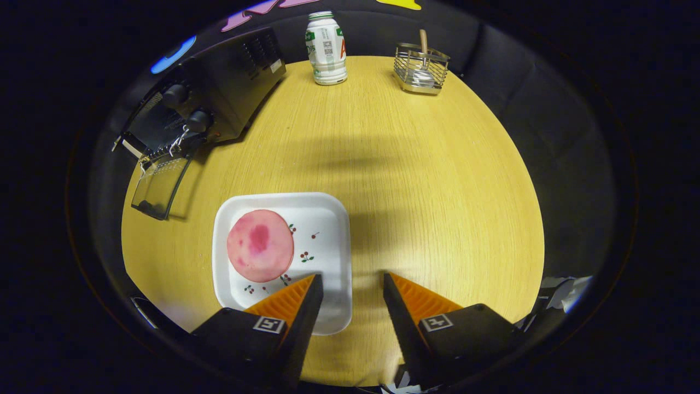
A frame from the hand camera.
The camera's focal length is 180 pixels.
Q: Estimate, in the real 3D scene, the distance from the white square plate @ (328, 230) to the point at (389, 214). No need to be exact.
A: ~64 millimeters
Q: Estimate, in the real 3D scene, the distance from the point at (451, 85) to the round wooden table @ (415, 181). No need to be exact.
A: ~334 millimeters
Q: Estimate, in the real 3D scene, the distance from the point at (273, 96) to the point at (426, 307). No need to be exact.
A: ~420 millimeters
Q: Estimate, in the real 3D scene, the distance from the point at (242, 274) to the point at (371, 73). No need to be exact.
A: ~462 millimeters
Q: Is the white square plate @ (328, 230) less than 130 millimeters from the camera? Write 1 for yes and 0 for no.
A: 0
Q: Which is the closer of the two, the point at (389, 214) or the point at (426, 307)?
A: The point at (426, 307)
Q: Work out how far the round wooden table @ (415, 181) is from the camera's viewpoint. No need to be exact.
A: ~192 millimeters
